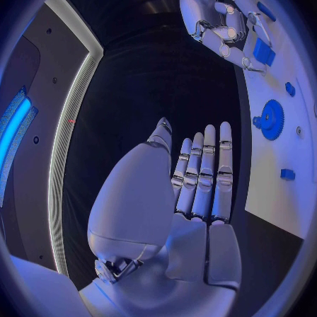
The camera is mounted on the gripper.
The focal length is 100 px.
What's the camera's distance to the spot at pixel (126, 59) in centimetres? Roughly is fine.

I'd say 87cm.

Estimate depth: the spot at pixel (146, 94). Measure in centimetres. Roughly is fine.

Approximately 68cm.

Is the spot at pixel (86, 68) less than 200cm out from the lens? Write 1 for yes and 0 for no.

1

Range to the spot at pixel (83, 127) in centimetres? Roughly is fine.

That's 89cm.

Tell me the distance from the camera to the spot at pixel (163, 52). Measure in centimetres. Roughly is fine.

72cm, roughly.

Looking at this photo, what's the depth of the spot at pixel (110, 56) in centimetres? Roughly is fine.

I'd estimate 104cm.

Could you estimate how far the spot at pixel (192, 52) is from the camera in centimetres? Roughly is fine.

I'd say 62cm.

